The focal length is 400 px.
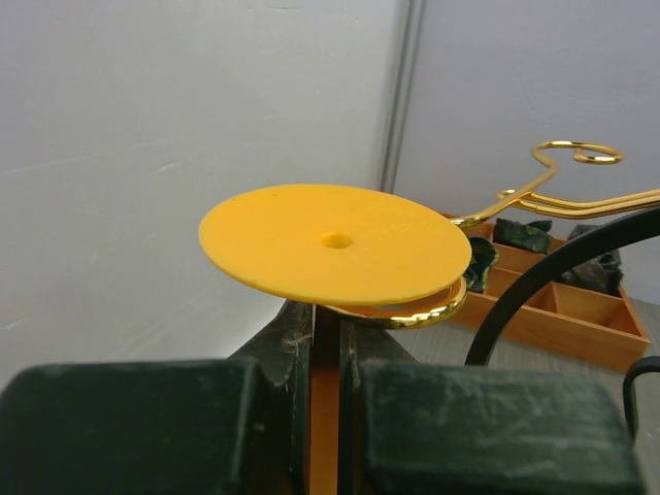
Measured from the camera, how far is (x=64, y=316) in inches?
9.31

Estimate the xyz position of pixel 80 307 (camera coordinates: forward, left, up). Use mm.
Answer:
(245, 153, -36)

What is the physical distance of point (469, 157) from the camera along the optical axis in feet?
2.271

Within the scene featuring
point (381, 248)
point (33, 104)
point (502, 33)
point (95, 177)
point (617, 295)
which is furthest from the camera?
point (502, 33)

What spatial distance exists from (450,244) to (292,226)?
0.145ft

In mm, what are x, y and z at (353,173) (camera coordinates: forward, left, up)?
(623, -35, 116)

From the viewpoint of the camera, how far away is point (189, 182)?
0.991ft

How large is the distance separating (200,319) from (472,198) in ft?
1.755

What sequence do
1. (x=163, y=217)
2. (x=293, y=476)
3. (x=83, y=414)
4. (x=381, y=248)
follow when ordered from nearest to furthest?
1. (x=83, y=414)
2. (x=293, y=476)
3. (x=381, y=248)
4. (x=163, y=217)

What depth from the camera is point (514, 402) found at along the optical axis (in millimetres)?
33

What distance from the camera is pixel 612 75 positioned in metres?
0.573

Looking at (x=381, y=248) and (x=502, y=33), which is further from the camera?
(x=502, y=33)

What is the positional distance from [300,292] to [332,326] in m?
0.023

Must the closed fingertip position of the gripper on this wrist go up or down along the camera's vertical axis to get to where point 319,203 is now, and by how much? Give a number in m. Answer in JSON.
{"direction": "up", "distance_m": 0.032}

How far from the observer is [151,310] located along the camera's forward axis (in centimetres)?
30.1

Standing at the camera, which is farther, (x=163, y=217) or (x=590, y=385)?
(x=163, y=217)

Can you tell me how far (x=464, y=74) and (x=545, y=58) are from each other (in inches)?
4.56

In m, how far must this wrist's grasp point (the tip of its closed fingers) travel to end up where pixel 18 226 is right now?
0.164

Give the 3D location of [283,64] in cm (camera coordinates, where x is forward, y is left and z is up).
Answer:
(37.3, 4.4, 17.1)

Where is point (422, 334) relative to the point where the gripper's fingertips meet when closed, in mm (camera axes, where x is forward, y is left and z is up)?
(333, -112, -85)

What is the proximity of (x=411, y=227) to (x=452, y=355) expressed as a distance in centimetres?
37.5

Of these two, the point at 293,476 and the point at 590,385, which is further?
the point at 293,476

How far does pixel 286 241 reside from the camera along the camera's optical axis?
108 mm

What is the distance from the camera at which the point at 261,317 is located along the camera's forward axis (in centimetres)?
46.7

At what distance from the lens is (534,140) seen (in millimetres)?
643

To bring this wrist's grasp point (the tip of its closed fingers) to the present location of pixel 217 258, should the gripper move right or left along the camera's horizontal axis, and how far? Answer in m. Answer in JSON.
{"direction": "left", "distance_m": 0.025}

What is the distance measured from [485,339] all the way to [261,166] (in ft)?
0.864
